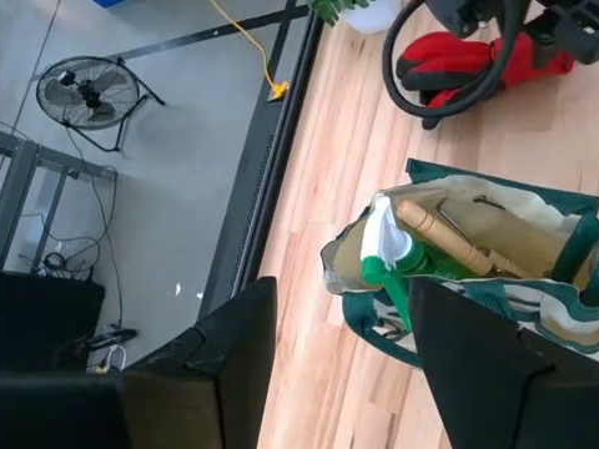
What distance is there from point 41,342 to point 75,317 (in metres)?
0.191

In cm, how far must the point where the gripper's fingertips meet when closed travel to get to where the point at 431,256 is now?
21.5

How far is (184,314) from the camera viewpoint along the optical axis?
189.9 cm

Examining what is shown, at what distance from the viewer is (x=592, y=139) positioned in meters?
0.374

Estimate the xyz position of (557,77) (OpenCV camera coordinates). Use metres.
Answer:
(0.265, -0.151, 0.406)

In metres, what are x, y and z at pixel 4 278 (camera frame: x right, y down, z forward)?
(-1.437, 0.265, 1.980)

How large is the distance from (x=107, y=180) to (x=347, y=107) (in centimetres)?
237.6

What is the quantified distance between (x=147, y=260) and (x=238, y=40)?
1260 mm

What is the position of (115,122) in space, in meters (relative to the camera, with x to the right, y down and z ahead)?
(-1.110, -0.614, 2.460)

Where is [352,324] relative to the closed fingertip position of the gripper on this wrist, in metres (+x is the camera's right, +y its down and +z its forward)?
(0.028, 0.056, 0.197)

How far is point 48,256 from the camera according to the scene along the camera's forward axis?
8.277 ft

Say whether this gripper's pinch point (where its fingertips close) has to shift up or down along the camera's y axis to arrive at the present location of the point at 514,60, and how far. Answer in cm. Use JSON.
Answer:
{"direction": "up", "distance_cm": 18.0}

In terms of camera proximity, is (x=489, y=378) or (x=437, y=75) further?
(x=437, y=75)

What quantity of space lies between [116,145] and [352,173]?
7.998 feet

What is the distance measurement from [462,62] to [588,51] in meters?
0.182

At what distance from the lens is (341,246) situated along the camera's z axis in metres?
0.322

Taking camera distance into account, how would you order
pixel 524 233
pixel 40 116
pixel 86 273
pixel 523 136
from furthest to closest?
pixel 40 116 → pixel 86 273 → pixel 523 136 → pixel 524 233

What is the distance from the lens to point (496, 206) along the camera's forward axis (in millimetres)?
287

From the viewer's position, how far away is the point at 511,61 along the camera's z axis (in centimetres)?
38.8

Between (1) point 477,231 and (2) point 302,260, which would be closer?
(1) point 477,231

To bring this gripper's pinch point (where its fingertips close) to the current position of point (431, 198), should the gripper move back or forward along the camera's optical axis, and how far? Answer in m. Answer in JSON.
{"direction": "forward", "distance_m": 0.193}

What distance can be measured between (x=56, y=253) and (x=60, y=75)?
1.065m

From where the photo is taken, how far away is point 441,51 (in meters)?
0.434

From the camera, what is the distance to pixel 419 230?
0.286m

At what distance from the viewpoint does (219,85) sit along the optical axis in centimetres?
216.2

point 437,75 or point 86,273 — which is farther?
point 86,273

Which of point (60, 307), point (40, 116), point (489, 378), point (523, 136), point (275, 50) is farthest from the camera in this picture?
point (40, 116)
